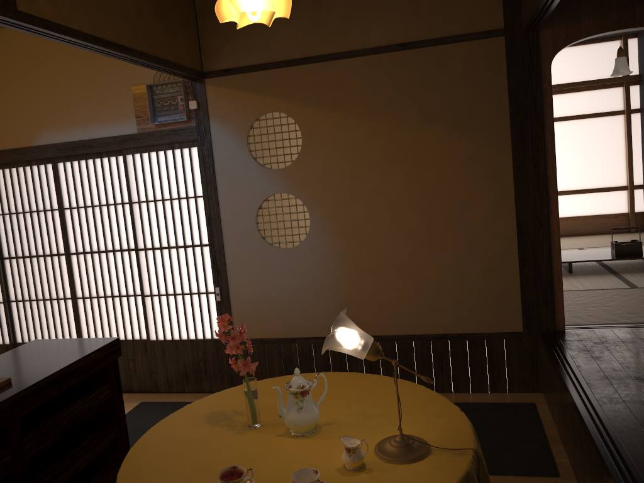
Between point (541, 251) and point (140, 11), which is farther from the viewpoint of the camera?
point (541, 251)

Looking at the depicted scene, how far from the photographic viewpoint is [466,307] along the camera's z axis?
3.93m

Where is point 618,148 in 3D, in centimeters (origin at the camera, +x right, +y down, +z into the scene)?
(600, -156, 1128)

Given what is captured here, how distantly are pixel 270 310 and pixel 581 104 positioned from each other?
962 cm

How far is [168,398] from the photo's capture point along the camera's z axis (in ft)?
14.6

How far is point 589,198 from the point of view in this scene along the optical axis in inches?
451

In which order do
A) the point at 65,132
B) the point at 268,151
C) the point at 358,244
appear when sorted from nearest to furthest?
the point at 358,244 < the point at 65,132 < the point at 268,151

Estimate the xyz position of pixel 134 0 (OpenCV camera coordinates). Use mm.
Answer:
(-1111, -1332, 3301)

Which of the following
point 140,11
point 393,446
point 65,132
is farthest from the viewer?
point 65,132

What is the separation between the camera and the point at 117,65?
4.31m

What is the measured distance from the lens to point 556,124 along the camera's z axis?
37.7 ft

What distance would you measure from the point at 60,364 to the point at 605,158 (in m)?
11.5

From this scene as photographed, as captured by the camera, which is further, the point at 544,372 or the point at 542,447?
the point at 544,372

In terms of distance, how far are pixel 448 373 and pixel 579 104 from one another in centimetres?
926

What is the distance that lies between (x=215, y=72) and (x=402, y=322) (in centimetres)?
229

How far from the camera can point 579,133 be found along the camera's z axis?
37.4 ft

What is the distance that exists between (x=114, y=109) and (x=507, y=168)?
2.98 metres

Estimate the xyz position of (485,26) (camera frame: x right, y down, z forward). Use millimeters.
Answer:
(1078, -1316, 3681)

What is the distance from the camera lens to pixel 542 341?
371 cm

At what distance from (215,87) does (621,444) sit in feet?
11.0

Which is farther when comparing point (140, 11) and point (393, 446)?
point (140, 11)

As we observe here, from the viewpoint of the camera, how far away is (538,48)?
3620 millimetres

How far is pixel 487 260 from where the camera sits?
3.86 metres
